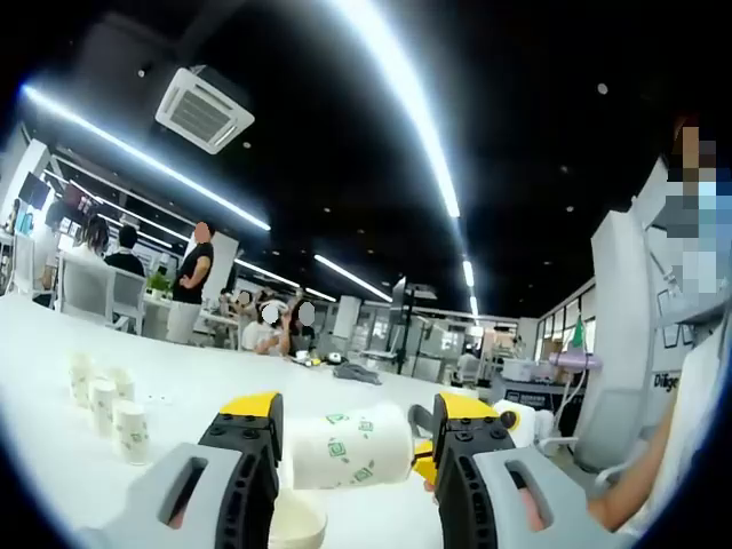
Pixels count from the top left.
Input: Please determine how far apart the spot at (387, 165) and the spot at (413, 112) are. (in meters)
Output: Approx. 0.90m
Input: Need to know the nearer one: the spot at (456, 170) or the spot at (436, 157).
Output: The spot at (436, 157)
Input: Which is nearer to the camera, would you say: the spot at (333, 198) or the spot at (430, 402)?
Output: The spot at (430, 402)
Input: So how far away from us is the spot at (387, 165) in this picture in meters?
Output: Approx. 2.36m
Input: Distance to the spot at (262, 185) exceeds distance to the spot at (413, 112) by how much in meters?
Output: Approx. 1.57m
